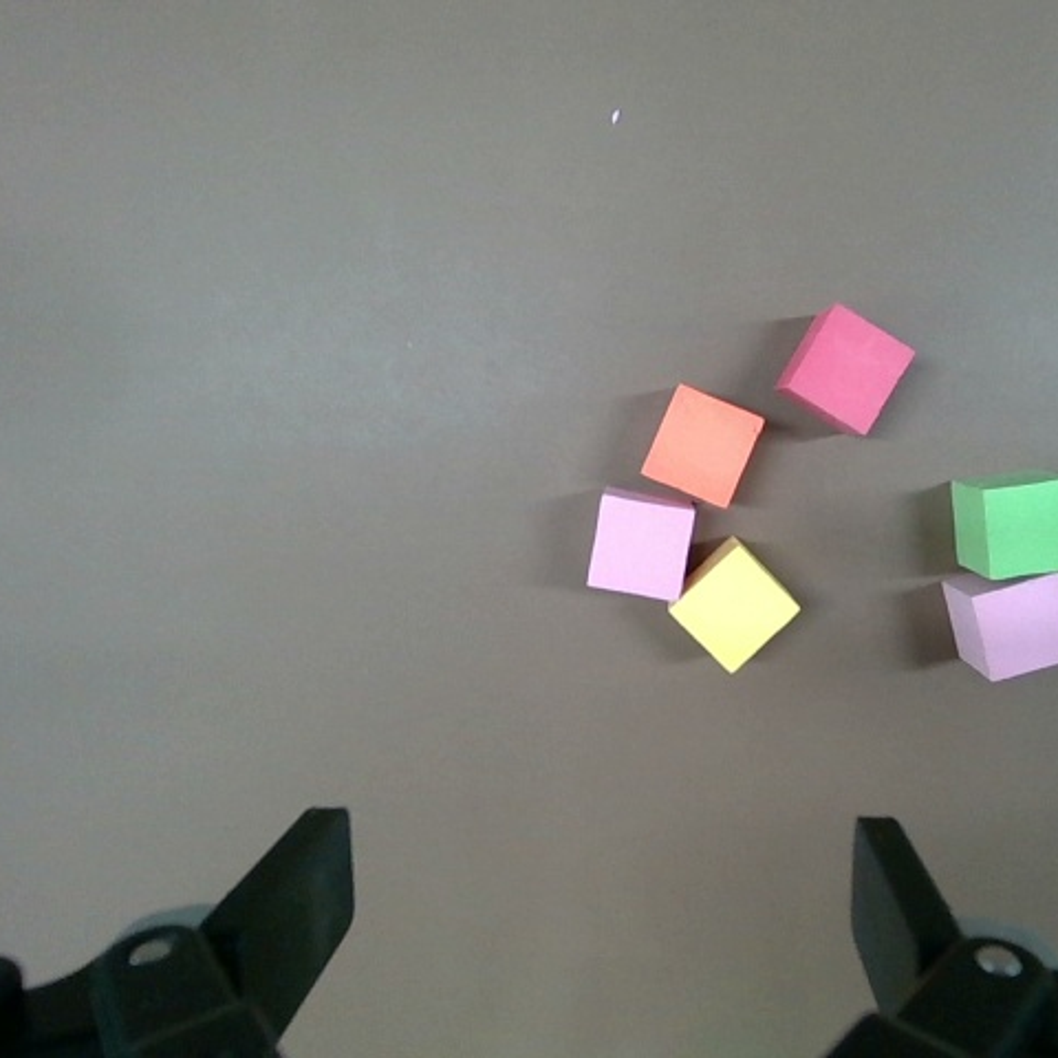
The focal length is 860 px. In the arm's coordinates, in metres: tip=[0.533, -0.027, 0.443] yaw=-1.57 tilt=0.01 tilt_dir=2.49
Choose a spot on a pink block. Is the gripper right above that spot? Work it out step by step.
Pink block: at (843, 373)
Going straight down, the gripper lands at: (644, 579)
Gap right in the image ≈ 0.126 m
Gap up in the image ≈ 0.128 m
Image right, in the arm's axes = (cos(yaw), sin(yaw)) = (cos(-1.57), sin(-1.57)) = (0.001, -1.000)
Image up, in the arm's axes = (-sin(yaw), cos(yaw)) = (1.000, 0.001)
Move = gap right * image right + gap up * image up = 0.126 * (0.001, -1.000) + 0.128 * (1.000, 0.001) = (0.128, -0.126) m
Goal = tip + move = (0.533, -0.027) + (0.128, -0.126) = (0.661, -0.153) m
Length of the move = sqrt(0.128^2 + (-0.126)^2) = 0.180 m
Lined up (within 0.02 m)? 0.180 >= 0.02, so no
